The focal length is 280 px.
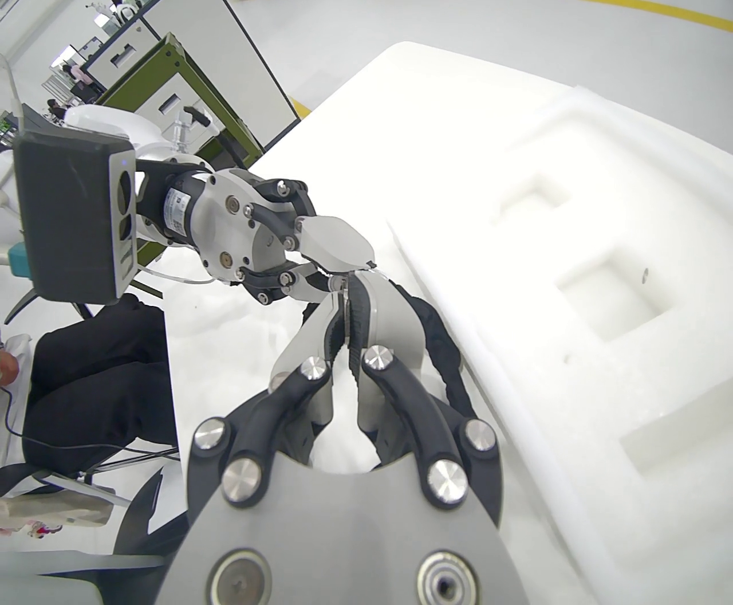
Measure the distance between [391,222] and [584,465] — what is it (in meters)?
0.22

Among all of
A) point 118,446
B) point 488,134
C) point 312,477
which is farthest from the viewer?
point 118,446

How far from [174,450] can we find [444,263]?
0.72 m

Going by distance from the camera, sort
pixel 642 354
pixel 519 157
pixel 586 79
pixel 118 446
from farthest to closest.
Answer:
pixel 586 79 > pixel 118 446 > pixel 519 157 > pixel 642 354

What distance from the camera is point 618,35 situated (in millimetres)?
1013

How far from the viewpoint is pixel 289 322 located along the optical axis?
31.3 centimetres

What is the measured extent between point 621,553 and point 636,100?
4.704ft

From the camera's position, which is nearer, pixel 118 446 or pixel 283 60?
pixel 118 446

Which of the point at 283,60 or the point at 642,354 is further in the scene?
the point at 283,60

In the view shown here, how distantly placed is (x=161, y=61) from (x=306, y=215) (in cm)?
71.7

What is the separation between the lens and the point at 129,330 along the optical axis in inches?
23.24

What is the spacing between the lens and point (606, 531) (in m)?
0.12

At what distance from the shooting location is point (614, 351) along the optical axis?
0.15 m

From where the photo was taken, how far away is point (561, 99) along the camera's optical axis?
0.22m

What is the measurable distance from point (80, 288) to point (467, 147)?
1.133 feet

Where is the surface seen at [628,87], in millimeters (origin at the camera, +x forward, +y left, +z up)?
(910, -1022, 782)

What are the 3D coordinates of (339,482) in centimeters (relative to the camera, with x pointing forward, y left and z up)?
(6.2, 0.4, -4.3)

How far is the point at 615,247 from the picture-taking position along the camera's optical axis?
6.87 inches

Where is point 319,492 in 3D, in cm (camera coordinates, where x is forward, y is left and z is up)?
(6.1, 0.9, -4.4)

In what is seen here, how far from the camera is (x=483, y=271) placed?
0.21m

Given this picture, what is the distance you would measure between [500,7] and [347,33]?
43.69 inches

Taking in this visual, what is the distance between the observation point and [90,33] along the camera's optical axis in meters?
3.84

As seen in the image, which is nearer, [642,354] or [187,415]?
[642,354]
